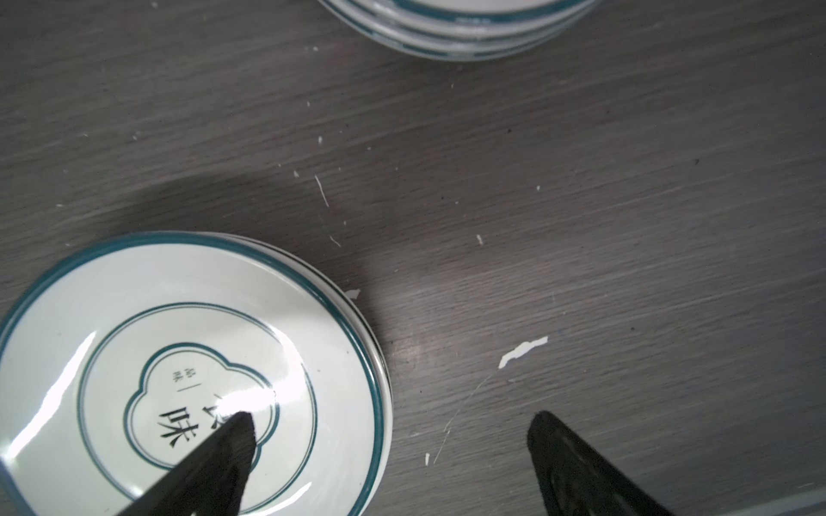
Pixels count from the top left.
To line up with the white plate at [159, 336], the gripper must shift left.
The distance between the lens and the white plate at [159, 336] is thirteen centimetres.
